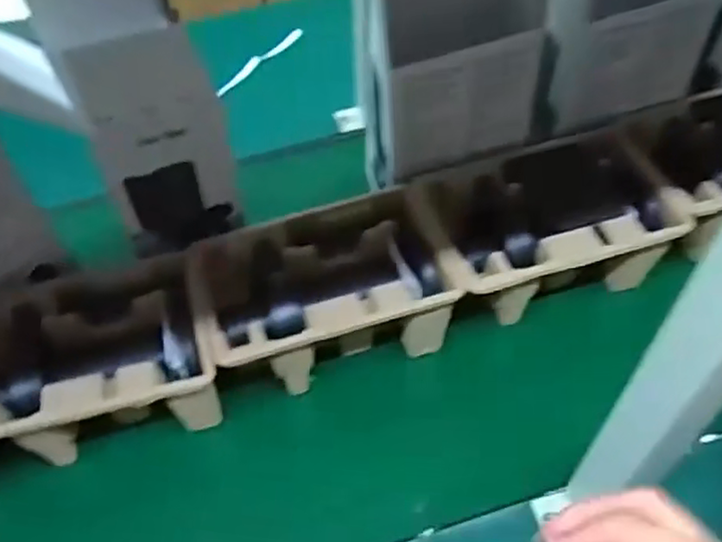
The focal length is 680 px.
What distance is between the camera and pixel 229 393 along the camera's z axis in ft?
2.271

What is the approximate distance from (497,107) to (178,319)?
369mm

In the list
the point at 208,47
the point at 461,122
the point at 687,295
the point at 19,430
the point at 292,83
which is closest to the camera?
the point at 687,295

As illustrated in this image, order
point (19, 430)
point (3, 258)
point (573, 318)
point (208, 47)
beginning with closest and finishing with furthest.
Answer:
point (19, 430) < point (3, 258) < point (573, 318) < point (208, 47)

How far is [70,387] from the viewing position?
1.777 ft

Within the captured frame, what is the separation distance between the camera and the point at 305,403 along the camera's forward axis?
73.1 cm

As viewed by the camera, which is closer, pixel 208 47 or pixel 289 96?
pixel 208 47

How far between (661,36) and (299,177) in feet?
1.477

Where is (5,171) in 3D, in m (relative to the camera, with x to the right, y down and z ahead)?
(-0.310, -0.087, 0.586)

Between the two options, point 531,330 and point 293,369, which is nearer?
point 293,369

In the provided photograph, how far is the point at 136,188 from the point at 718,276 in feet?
1.543

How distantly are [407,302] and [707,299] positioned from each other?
27.9 centimetres

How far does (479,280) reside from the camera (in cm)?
61.4

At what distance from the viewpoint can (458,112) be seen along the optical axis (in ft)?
2.201

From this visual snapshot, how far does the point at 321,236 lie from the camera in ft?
2.155

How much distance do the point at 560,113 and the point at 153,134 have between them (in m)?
0.420

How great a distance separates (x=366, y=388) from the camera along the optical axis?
75.1 centimetres

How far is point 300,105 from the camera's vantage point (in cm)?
105.3

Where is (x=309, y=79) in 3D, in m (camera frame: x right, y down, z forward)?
(-0.079, -0.291, 1.050)

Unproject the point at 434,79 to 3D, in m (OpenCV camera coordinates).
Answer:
(0.068, -0.176, 0.639)

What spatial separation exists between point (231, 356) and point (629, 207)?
40.3 cm

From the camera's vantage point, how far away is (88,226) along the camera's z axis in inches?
25.68
